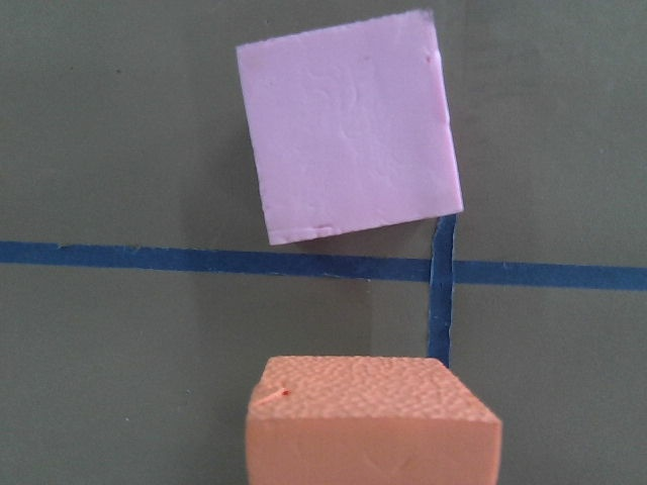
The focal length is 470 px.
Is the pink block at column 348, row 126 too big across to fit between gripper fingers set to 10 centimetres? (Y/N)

N

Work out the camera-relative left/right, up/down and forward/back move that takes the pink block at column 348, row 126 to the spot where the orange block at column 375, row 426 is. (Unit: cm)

0.3 centimetres to the right, 6.7 centimetres down, 3.7 centimetres back

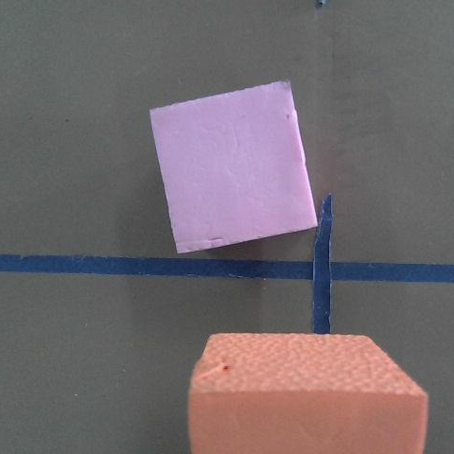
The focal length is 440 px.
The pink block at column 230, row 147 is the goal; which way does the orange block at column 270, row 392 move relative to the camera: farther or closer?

Farther

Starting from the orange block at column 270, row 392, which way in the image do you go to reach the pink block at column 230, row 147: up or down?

Up

